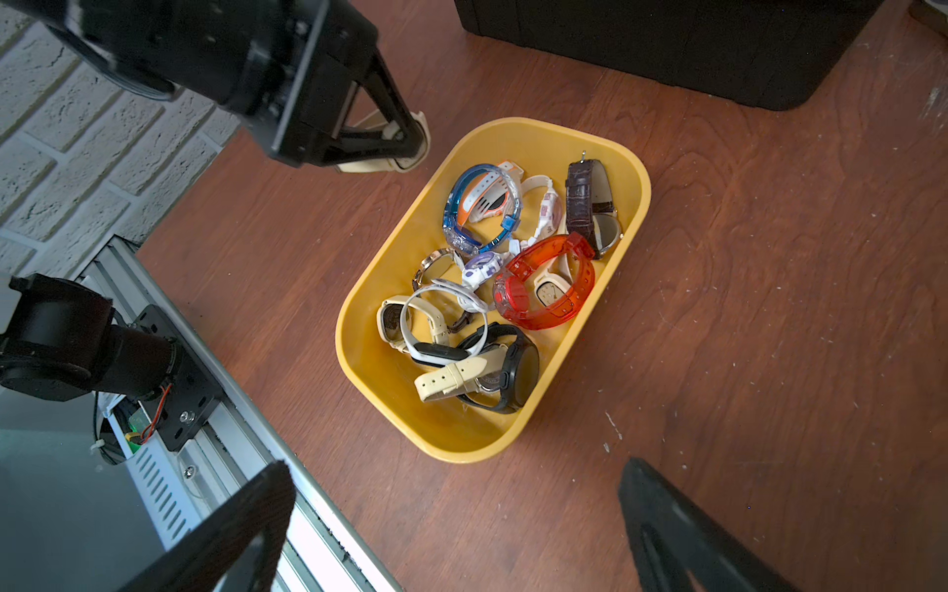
How far is the red translucent watch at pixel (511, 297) from me, looking through this camera? around 256 mm
Tell me if the tool tip is pointed at the red translucent watch with no more than 30 mm of miss. Reply YES or NO. NO
